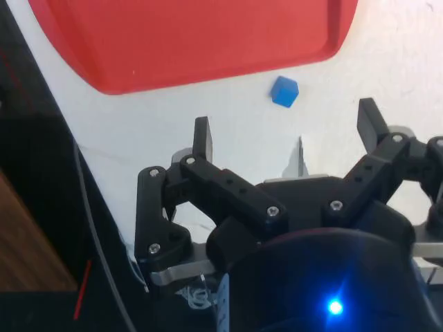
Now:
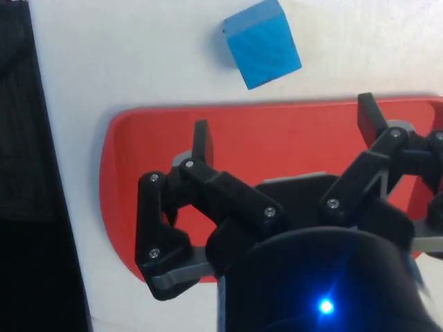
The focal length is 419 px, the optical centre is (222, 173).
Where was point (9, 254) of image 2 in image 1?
[58, 145]
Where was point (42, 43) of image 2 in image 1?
out of view
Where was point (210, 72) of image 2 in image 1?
out of view
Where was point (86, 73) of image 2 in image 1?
out of view
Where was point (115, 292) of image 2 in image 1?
[86, 110]
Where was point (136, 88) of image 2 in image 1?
out of view
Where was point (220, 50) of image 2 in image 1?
out of view
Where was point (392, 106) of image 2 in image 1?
out of view
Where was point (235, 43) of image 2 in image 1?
out of view
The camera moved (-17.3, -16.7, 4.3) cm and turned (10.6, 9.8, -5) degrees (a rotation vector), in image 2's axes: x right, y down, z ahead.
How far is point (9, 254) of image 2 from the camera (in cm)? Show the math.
Same point in image 1: (58, 145)
Lens distortion: small
Corrected for the turn = (58, 145) rotated by (-10.6, -9.8, 5) degrees = (-32, 205)
Parallax in y = 205 - 254 = -49 px
Pixels from centre = 205 - 173 = 32 px
Depth = (focal length * move down - pixels from centre * move ahead) / parallax = (419 * (-16.7) - 32 * 4.3) / (-49) = (-6997.3 - 137.6) / (-49) = -7134.9 / (-49) = 145.6 cm
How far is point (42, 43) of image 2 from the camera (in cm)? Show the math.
Same point in image 1: out of view, so can't triangulate
Depth by eye: about 38.3 cm
